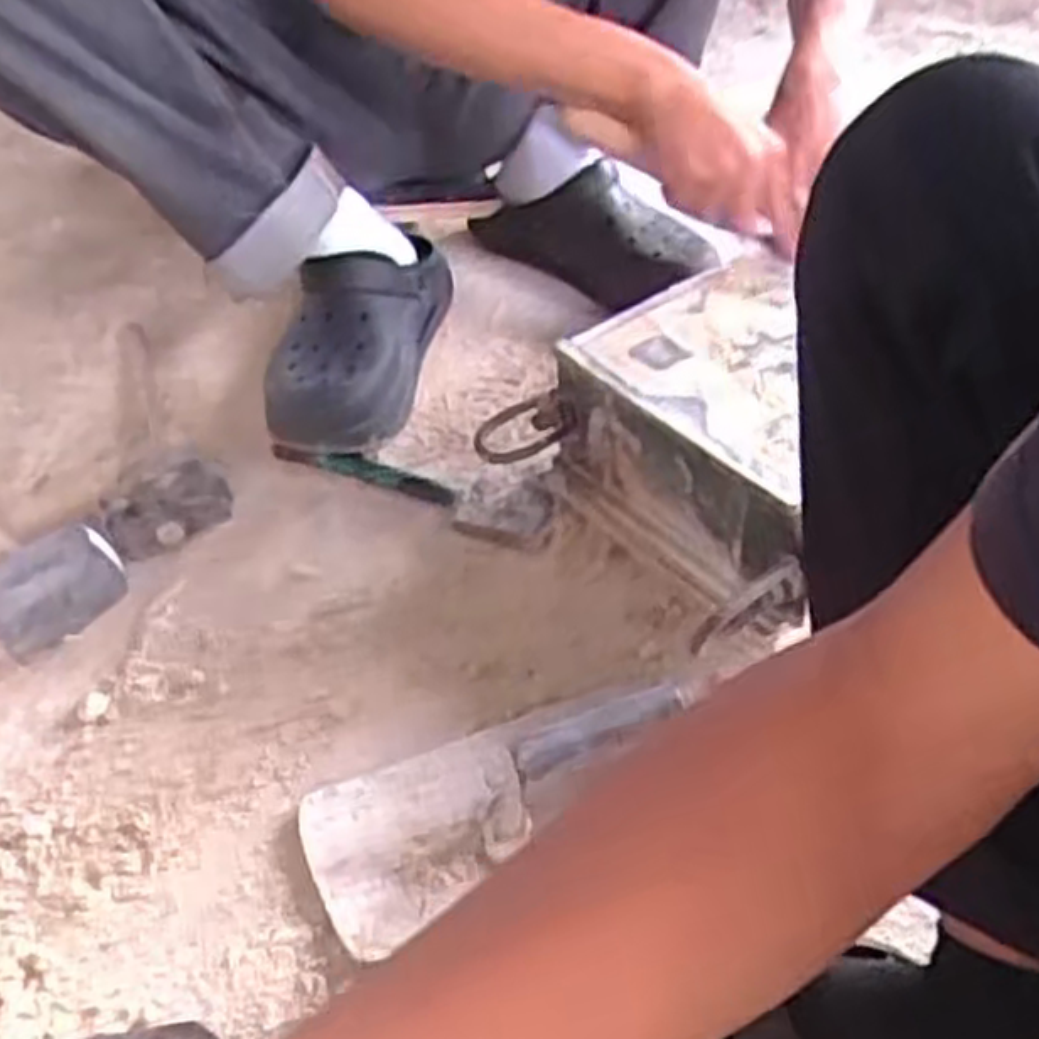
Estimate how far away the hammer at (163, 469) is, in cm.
97.1
